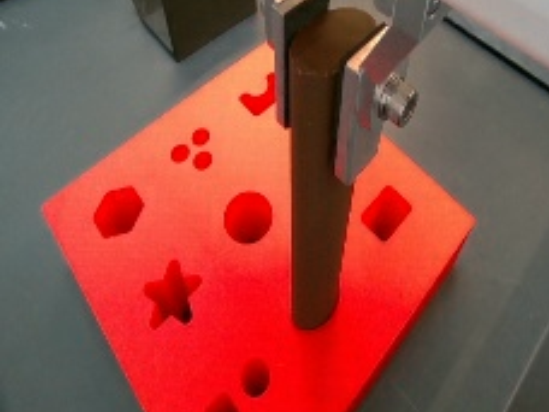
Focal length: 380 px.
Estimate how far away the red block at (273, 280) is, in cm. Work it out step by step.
Real size ≈ 22.6 cm
Edges: (155, 121), (360, 398)
Size in the image = sqrt((360 - 155)^2 + (398 - 121)^2) = 345 px
Depth = focal length * real size / size in the image = 380 * 22.6 / 345 = 24.9 cm
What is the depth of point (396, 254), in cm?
25.9
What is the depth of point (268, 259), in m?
0.256
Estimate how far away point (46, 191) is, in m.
0.340
